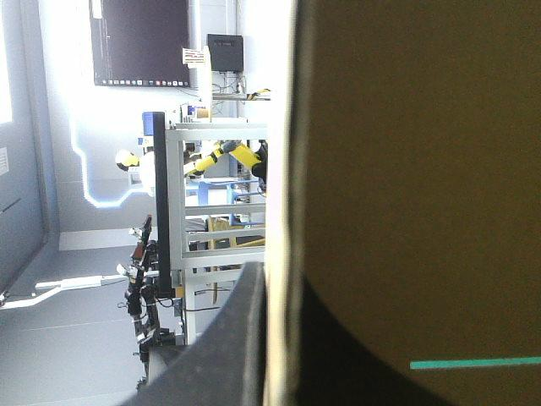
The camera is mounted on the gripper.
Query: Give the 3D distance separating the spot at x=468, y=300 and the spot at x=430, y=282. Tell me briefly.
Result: Somewhere around 0.009 m.
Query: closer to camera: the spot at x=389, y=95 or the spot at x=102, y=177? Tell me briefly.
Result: The spot at x=389, y=95 is the nearer one.
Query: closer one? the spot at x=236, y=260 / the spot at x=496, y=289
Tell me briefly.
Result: The closer one is the spot at x=496, y=289.
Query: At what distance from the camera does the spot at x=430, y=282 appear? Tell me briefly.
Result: It's about 0.091 m away.
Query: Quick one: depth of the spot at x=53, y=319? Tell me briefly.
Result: Maybe 4.324 m.
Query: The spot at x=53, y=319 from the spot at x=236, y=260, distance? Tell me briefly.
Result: Approximately 3.262 m.
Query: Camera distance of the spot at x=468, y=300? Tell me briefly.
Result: Somewhere near 0.091 m.
